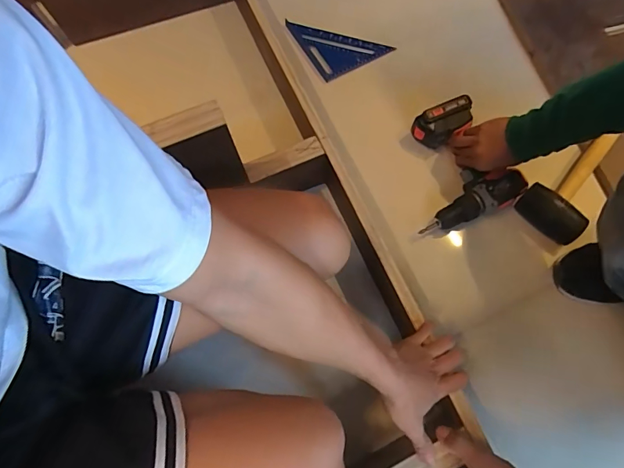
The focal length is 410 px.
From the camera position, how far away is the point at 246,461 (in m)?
0.360

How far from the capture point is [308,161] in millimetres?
684

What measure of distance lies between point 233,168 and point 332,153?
7.39 inches

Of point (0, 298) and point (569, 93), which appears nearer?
point (0, 298)

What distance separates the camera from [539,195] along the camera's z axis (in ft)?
2.316

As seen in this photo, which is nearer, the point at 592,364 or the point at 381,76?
the point at 592,364

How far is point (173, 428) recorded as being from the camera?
0.383 meters

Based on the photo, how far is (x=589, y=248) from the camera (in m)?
0.700

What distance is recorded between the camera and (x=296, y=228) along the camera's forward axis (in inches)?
18.21

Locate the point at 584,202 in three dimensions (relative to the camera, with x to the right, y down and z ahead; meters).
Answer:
(0.529, -0.061, 0.761)

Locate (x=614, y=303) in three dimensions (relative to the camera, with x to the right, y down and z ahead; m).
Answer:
(0.512, 0.118, 0.667)

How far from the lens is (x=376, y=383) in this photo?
0.471 metres

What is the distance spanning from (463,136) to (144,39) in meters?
0.689

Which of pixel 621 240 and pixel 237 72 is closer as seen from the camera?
pixel 621 240

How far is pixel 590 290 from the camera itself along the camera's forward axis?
68.5 centimetres

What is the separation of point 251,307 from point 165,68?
714 mm

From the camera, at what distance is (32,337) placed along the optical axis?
41.0 cm

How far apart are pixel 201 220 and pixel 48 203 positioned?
91 millimetres

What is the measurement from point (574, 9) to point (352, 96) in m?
0.511

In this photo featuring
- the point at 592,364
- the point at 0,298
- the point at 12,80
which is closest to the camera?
the point at 12,80

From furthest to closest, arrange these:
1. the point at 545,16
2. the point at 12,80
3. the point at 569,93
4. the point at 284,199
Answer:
the point at 545,16
the point at 569,93
the point at 284,199
the point at 12,80

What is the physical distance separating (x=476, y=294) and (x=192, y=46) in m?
0.772

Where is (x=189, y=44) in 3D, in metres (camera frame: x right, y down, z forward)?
(-0.261, -0.408, 0.882)
